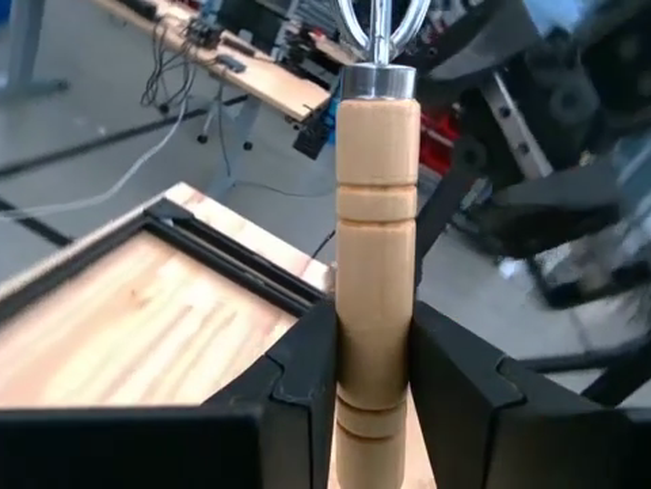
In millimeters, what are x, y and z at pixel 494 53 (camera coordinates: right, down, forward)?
(74, -83, 190)

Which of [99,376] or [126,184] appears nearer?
[99,376]

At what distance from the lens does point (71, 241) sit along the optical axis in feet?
5.85

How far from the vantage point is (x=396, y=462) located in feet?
0.35

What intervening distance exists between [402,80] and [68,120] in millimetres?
2898

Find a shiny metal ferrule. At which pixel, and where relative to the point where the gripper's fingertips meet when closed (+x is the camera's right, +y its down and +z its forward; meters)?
[379,79], offset (-0.001, -0.053, -0.022)

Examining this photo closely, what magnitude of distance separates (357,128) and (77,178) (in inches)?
93.82

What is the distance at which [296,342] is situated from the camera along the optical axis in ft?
0.27

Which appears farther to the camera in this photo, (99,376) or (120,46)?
(120,46)

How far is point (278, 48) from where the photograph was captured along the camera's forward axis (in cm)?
279.0

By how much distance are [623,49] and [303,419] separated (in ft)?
0.73

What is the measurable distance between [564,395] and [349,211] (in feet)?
0.17

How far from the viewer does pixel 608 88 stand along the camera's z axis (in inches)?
8.03

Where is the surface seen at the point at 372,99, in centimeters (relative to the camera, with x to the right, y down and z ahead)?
(0.9, -2.9, 8.8)

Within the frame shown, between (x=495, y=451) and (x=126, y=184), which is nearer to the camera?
(x=495, y=451)

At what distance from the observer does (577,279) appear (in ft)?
0.71

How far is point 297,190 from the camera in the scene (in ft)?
10.51

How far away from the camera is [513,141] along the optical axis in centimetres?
21.4
